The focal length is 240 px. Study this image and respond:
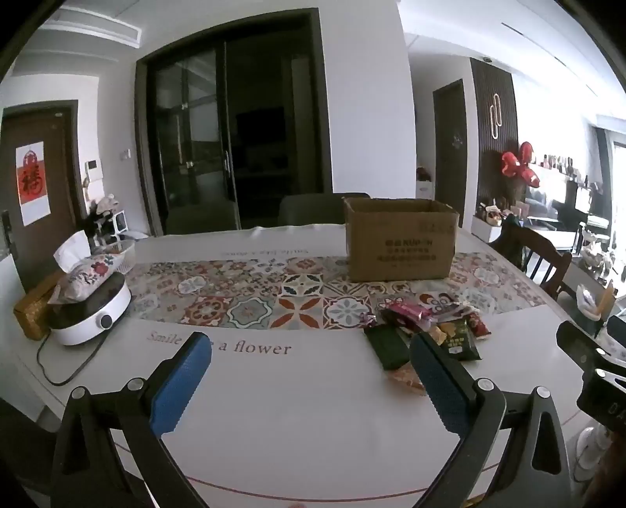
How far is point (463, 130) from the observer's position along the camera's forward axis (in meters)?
2.219

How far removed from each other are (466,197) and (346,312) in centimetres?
290.2

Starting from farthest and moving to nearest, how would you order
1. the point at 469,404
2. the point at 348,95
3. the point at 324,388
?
1. the point at 348,95
2. the point at 324,388
3. the point at 469,404

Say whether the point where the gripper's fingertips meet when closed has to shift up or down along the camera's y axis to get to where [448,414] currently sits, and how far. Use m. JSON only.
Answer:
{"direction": "down", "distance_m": 0.019}

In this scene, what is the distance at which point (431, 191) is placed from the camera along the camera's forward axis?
3.336m

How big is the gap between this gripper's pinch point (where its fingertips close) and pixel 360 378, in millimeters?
203

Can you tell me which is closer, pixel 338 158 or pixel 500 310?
pixel 500 310

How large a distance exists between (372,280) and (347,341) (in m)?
0.187

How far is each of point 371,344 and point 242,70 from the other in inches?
77.86

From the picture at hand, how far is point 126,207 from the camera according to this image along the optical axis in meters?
1.673

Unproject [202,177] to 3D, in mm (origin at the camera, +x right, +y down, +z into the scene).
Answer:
(-860, -705, 1696)

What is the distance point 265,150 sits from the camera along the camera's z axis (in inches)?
64.82

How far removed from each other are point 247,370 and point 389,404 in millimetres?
195

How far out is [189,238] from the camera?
0.903 m

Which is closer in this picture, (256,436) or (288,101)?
(256,436)

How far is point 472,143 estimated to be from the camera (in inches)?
80.72

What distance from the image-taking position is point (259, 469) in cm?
17.9

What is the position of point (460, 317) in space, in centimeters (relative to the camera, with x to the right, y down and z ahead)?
(26.7, 9.2, 36.1)

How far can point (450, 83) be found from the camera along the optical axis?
6.843 feet

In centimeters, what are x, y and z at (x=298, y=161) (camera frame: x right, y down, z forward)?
(-8.6, -77.6, 168.1)

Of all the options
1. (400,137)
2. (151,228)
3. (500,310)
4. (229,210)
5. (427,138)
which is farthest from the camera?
(427,138)

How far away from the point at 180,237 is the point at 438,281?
97.6 centimetres

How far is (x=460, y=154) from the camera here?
244.2 centimetres

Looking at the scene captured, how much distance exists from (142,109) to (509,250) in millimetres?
2588

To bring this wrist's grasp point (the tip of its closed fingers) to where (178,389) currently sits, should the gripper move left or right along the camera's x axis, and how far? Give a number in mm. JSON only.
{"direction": "left", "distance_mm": 49}

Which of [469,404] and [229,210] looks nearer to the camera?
[469,404]

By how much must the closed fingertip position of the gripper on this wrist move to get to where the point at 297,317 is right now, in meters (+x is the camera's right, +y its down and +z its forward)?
(-0.022, 0.056, 0.287)
